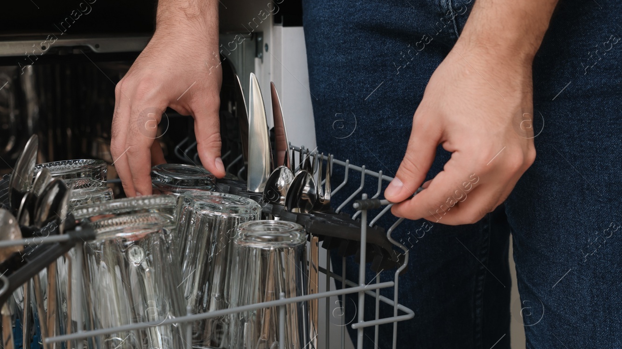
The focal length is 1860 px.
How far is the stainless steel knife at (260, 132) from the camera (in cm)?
134.2
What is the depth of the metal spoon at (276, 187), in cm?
129.9
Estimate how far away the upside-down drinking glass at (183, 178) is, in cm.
136.5
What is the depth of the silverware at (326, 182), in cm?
130.1
